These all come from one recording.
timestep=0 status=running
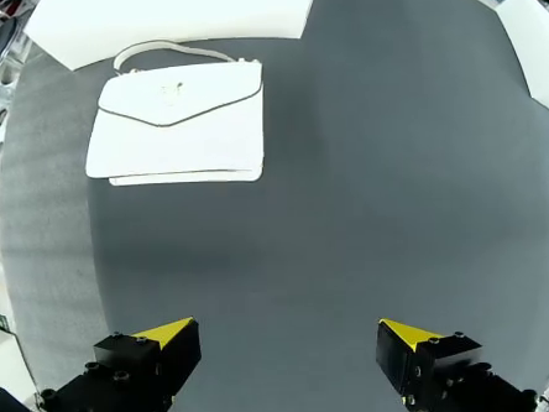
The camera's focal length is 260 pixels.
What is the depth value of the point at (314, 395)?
~30.6 centimeters

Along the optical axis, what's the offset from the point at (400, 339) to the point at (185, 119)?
~16.1 centimeters

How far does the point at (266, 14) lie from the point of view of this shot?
~26.6 centimeters

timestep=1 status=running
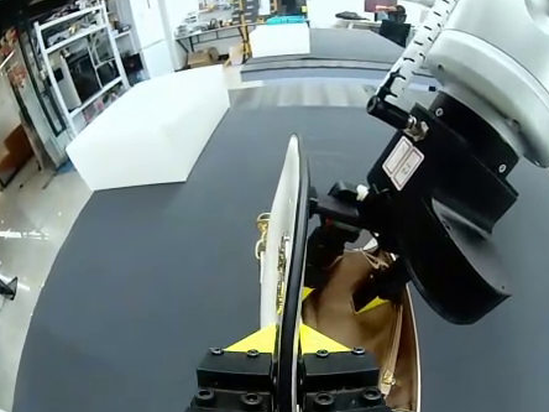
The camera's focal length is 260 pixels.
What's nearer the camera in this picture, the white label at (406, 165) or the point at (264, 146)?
the white label at (406, 165)

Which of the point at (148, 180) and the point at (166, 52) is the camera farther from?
the point at (166, 52)

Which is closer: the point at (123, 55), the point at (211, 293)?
the point at (211, 293)

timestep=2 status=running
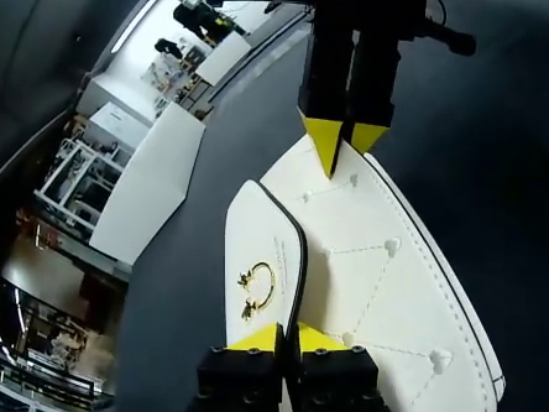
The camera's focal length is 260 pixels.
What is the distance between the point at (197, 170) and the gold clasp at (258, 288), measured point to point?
~49.0 centimeters

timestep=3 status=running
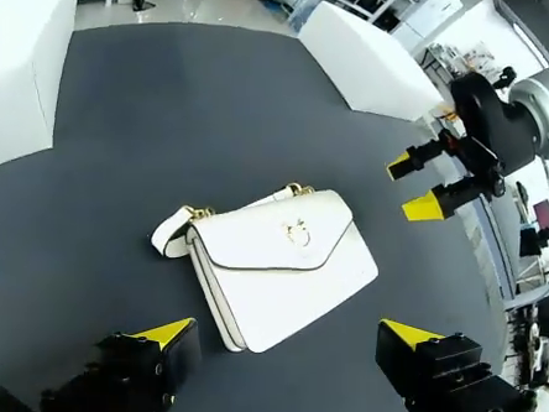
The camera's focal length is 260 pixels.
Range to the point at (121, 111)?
~30.8 centimeters

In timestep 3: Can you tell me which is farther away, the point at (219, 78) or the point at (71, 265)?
the point at (219, 78)

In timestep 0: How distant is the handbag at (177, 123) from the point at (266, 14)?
~18.2 centimeters

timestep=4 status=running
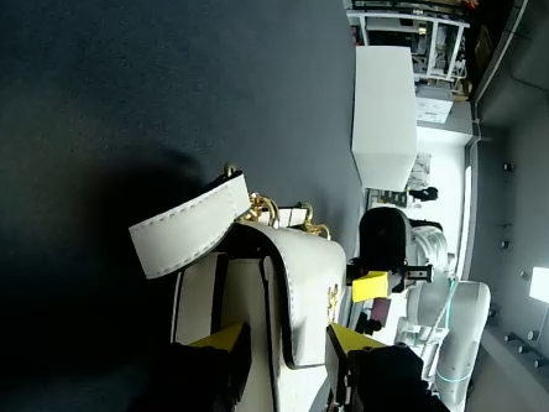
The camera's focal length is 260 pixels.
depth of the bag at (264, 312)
~10.3 centimeters

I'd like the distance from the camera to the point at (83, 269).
~7.3 centimeters

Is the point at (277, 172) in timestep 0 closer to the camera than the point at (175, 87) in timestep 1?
yes

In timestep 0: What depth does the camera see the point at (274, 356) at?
~30.6 centimeters

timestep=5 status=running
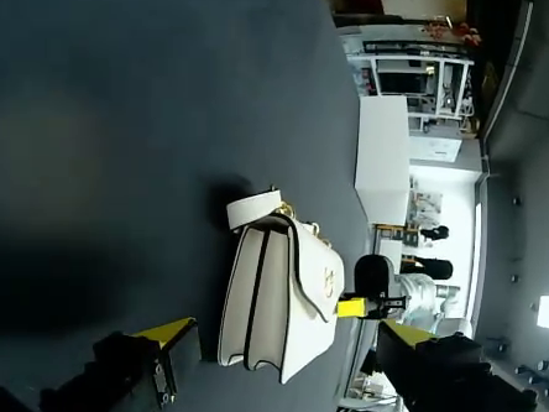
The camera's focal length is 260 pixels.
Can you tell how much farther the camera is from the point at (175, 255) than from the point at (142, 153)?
~2.6 centimeters

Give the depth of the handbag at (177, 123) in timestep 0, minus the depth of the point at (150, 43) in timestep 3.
-14.6 centimeters

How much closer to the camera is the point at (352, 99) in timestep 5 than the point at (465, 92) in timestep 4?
282.5 centimeters

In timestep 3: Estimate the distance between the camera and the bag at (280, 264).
~24.9 centimeters

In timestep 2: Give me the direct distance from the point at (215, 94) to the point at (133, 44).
~462.0 centimeters

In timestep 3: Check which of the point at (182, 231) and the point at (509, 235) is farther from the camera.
the point at (509, 235)

